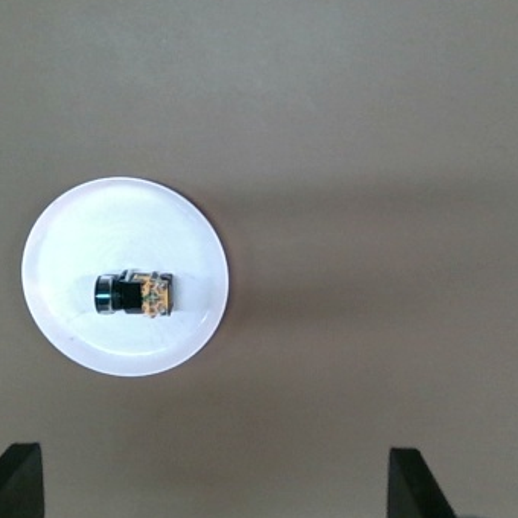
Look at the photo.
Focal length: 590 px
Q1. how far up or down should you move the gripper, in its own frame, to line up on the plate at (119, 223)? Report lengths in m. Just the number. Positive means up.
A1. 0.039

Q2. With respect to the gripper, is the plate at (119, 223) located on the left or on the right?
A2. left

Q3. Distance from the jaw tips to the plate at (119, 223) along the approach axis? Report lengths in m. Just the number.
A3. 0.370

